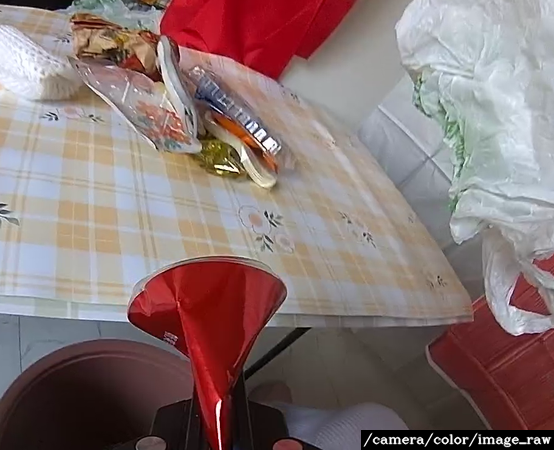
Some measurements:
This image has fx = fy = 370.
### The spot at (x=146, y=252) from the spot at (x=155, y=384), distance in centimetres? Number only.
17.1

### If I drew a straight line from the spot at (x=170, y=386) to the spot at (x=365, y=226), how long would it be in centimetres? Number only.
36.0

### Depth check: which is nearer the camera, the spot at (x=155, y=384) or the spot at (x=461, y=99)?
spot at (x=461, y=99)

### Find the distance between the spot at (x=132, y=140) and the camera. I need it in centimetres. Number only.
36.3

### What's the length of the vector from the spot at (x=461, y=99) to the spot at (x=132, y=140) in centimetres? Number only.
30.8

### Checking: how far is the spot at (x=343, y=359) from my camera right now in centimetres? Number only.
107.1

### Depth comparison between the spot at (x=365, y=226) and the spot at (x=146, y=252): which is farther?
spot at (x=365, y=226)

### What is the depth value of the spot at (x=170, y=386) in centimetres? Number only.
35.3

